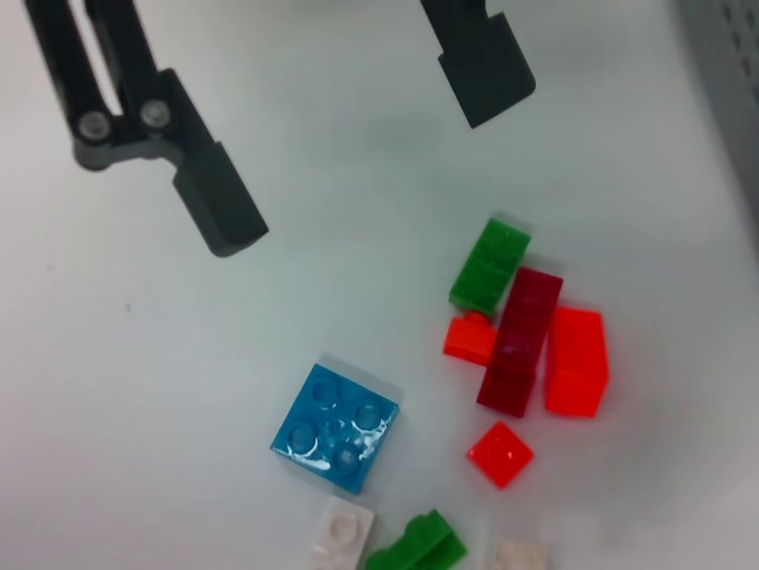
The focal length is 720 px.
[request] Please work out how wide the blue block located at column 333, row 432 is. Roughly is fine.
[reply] 3cm.
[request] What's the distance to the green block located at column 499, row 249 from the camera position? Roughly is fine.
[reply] 25cm.
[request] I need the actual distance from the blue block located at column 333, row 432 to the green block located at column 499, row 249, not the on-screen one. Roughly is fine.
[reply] 8cm.
